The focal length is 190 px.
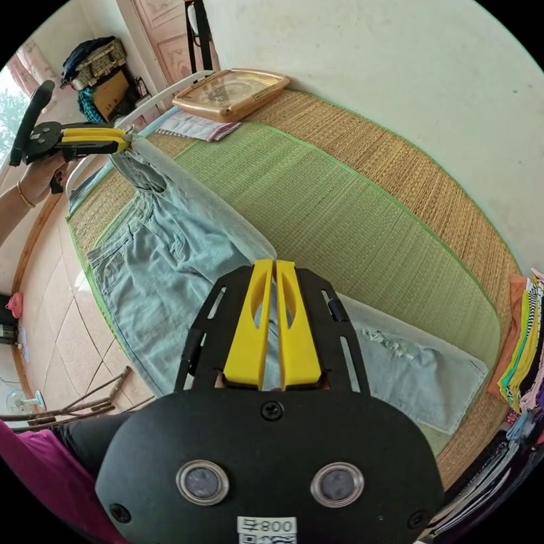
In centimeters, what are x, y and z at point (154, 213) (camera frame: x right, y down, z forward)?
(-29.9, -14.6, 40.4)

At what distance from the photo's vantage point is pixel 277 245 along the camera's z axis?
37.9 cm

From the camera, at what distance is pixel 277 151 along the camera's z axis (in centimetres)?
44.3

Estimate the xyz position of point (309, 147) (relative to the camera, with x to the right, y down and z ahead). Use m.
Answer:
(0.101, -0.336, 0.433)

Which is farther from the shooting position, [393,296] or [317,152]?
[317,152]

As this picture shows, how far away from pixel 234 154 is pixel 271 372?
1.756ft

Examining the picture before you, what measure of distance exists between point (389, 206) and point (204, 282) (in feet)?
1.494

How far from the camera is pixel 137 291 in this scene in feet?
1.202

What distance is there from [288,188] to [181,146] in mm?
404

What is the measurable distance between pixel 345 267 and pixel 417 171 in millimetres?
397

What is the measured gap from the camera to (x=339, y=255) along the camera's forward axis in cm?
36.6

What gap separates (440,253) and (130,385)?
1521 millimetres

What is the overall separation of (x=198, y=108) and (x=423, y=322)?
882mm

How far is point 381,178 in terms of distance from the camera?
403 mm

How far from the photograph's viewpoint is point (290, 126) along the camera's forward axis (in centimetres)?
46.5

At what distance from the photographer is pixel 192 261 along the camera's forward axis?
0.342 meters

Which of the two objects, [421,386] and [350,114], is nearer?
[421,386]

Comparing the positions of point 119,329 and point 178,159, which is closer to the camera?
point 119,329

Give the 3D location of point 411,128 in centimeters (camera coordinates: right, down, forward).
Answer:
(45.4, -45.9, 38.9)

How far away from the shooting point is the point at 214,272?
1.110 feet

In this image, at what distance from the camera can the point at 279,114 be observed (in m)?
0.483
